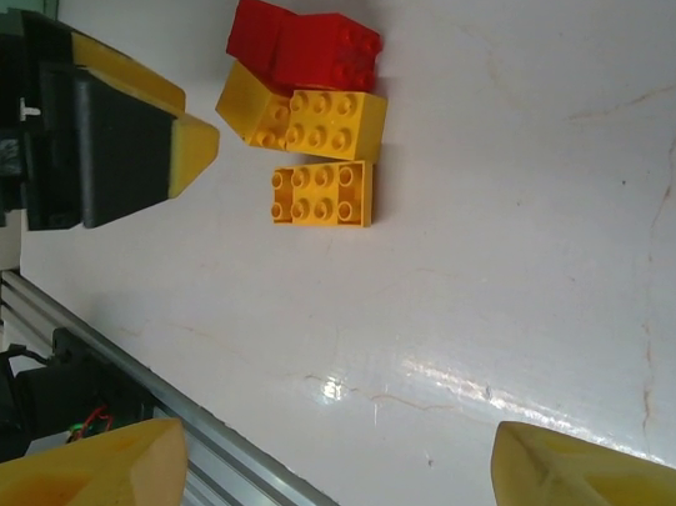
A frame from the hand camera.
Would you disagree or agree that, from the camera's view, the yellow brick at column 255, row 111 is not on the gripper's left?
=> Disagree.
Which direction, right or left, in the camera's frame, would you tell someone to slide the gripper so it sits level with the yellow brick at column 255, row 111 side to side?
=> Left.
